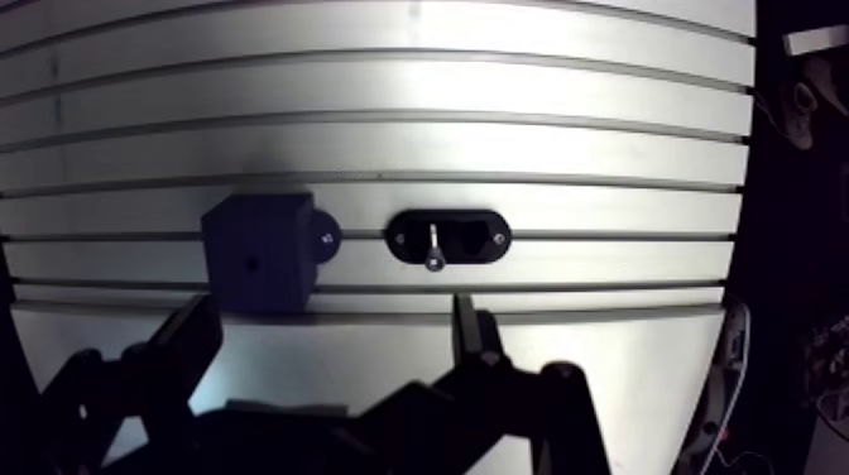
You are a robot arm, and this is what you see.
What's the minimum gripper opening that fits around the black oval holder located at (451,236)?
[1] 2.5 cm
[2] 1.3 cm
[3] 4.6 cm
3
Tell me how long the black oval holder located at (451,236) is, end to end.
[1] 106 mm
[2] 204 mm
1
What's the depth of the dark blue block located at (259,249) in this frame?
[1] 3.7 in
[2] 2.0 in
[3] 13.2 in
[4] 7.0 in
3
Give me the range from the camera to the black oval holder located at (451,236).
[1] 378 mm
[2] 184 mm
1
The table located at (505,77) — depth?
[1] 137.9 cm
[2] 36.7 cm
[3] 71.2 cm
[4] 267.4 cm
2
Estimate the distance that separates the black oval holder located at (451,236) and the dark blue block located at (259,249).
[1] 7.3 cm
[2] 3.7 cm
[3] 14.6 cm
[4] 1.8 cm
3
